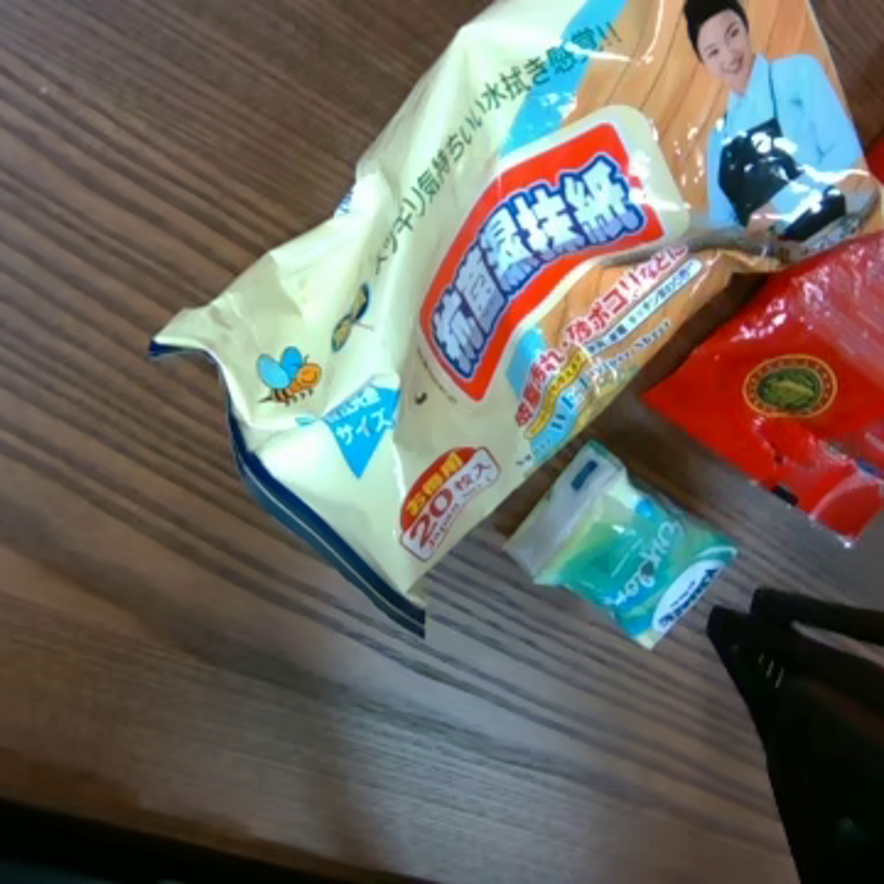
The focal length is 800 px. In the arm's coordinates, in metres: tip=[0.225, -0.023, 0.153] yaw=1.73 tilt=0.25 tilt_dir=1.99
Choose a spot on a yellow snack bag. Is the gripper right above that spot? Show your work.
Yellow snack bag: at (615, 158)
Spot straight below the gripper: (257, 394)
Offset right in the image ≈ 0.097 m
Offset up in the image ≈ 0.057 m
Image right, in the arm's axes = (cos(yaw), sin(yaw)) = (cos(1.73), sin(1.73)) = (-0.159, 0.987)
Image up, in the arm's axes = (-sin(yaw), cos(yaw)) = (-0.987, -0.159)
Move = offset right * image right + offset up * image up = 0.097 * (-0.159, 0.987) + 0.057 * (-0.987, -0.159) = (-0.072, 0.087) m
New position = tip + move = (0.225, -0.023) + (-0.072, 0.087) = (0.153, 0.064) m
Length of the move = sqrt((-0.072)^2 + 0.087^2) = 0.113 m
Lined up (within 0.02 m)? 0.113 >= 0.02, so no
